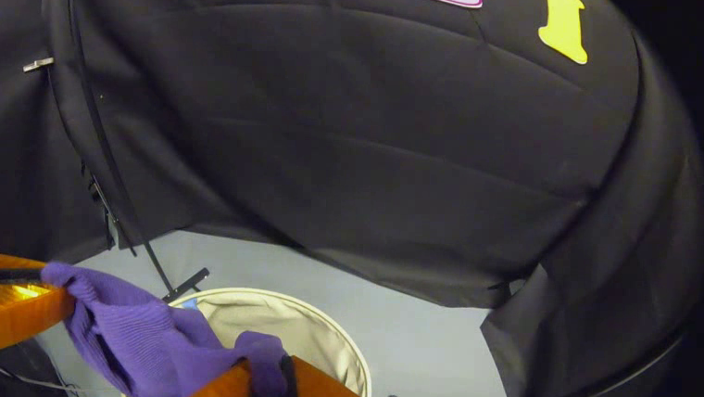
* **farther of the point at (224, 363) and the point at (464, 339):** the point at (464, 339)
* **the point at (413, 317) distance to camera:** 96.5 cm
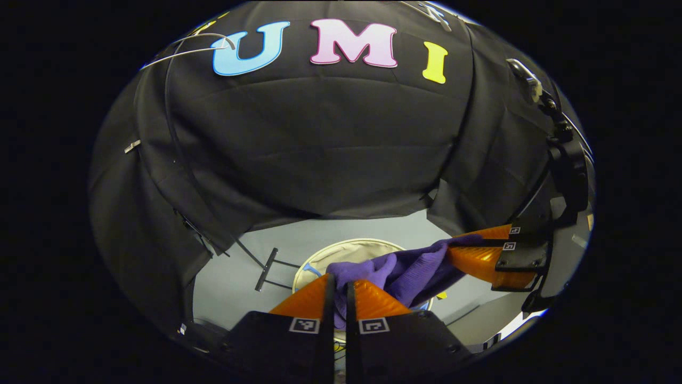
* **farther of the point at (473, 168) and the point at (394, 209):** the point at (394, 209)
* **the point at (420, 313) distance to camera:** 6.5 cm
